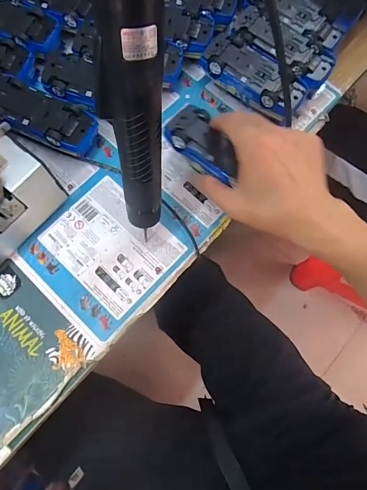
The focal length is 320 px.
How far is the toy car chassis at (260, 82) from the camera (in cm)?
39.7
